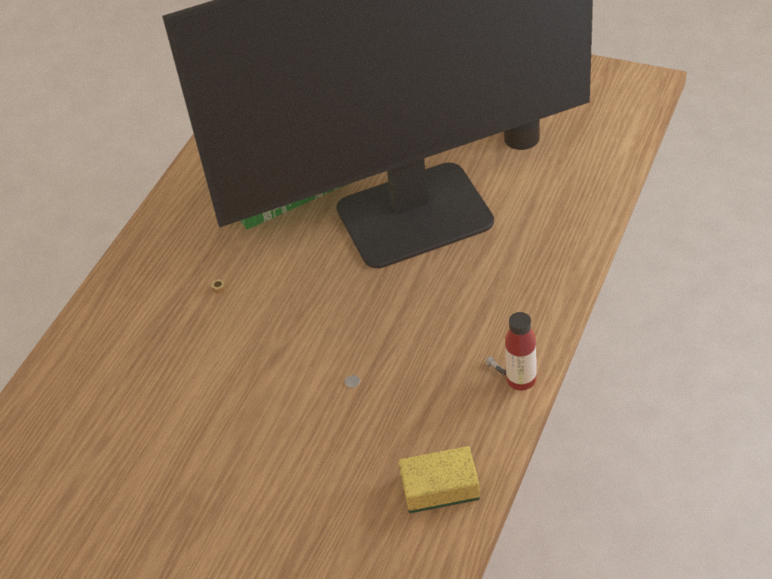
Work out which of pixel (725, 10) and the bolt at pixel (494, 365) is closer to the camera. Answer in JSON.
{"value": "bolt at pixel (494, 365)"}
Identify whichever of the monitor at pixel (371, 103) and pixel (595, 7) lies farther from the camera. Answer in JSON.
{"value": "pixel (595, 7)"}
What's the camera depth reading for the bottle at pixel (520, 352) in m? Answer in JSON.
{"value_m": 1.77}
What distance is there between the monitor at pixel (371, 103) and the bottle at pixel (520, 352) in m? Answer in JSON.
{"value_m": 0.42}
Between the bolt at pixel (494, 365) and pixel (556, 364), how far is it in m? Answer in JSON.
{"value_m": 0.09}
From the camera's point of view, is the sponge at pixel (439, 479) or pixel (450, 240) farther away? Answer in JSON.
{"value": "pixel (450, 240)"}
